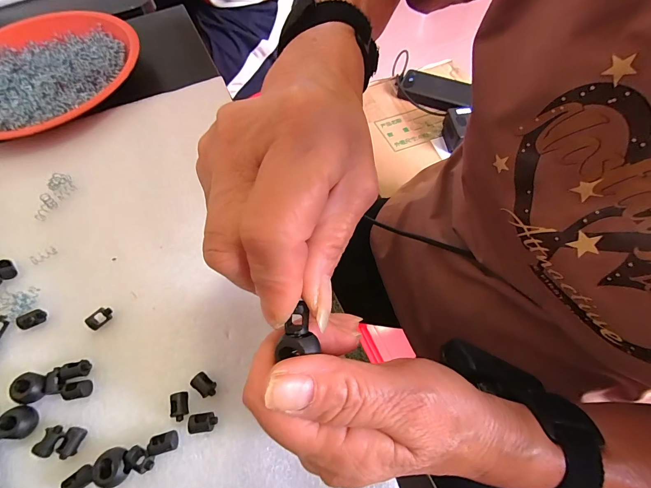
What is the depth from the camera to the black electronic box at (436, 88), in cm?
68.4
